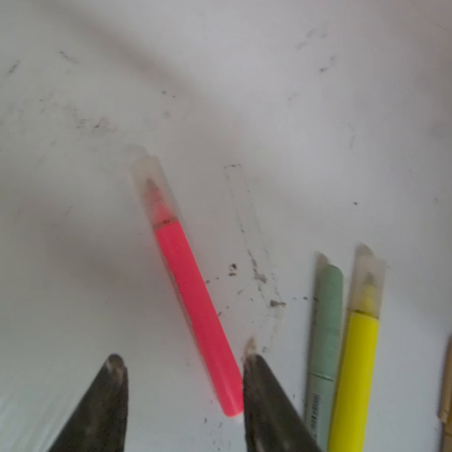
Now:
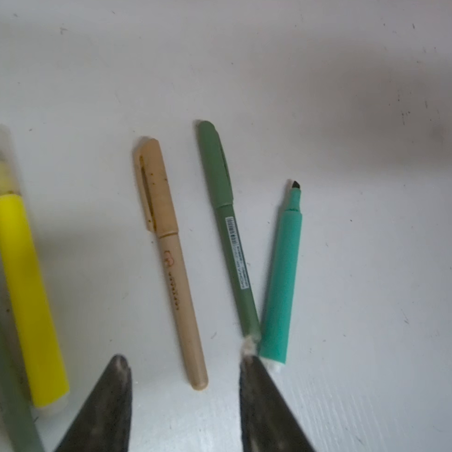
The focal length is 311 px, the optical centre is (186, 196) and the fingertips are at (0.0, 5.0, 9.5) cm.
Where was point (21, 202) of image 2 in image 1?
[376, 330]
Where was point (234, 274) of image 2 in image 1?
out of view
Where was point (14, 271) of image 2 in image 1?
[356, 385]
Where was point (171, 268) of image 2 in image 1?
out of view
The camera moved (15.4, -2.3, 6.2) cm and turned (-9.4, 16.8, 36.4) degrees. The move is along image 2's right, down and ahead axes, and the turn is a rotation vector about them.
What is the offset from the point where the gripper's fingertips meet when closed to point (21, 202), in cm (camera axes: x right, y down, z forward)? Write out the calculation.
Same point in image 1: (376, 330)
Lens distortion: small
With the camera's turn undone = (376, 330) rotated by (9.4, -16.8, -36.4) degrees = (289, 173)
Parallax in x = 289 - 21 = 268 px
Pixels from centre = 289 - 186 = 103 px
Depth = (focal length * move right - pixels from centre * move ahead) / parallax = (311 * 15.4 - 103 * 6.2) / 268 = (4789.4 - 638.6) / 268 = 4150.8 / 268 = 15.5 cm
Right of the camera = (x - centre x) * depth / focal length = (21 - 186) * 15.5 / 311 = -8.2 cm
Down from the camera = (y - centre y) * depth / focal length = (202 - 196) * 15.5 / 311 = 0.3 cm
Offset = (right, down, depth) - fingertips = (-8.2, 0.3, 15.5) - (0.0, 5.0, 9.5) = (-8.2, -4.7, 6.0) cm
Between the fingers? no
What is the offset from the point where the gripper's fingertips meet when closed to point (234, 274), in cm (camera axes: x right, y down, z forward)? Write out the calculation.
Same point in image 1: out of view, so can't triangulate
Depth by eye: about 19.3 cm
Right of the camera: about 3.0 cm
Down from the camera: about 4.5 cm
Offset = (right, down, depth) - fingertips = (3.0, 4.5, 19.3) - (0.0, 5.0, 9.5) = (3.0, -0.5, 9.8) cm
Between the fingers? no
